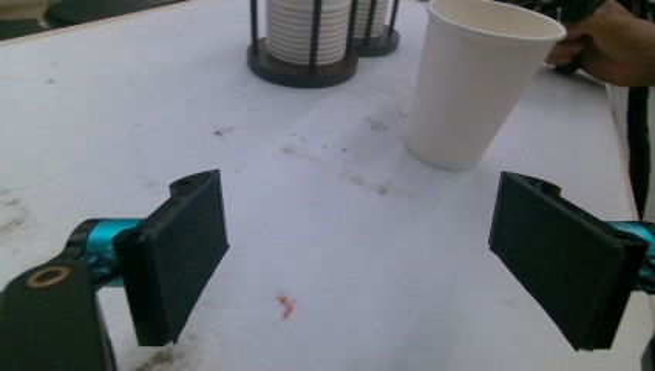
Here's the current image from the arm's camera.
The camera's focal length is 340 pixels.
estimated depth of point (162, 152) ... 214 mm
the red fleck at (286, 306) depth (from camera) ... 144 mm
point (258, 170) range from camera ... 209 mm
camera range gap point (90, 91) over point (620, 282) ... 198 mm
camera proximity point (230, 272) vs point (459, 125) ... Point (230, 272)
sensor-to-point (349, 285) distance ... 155 mm
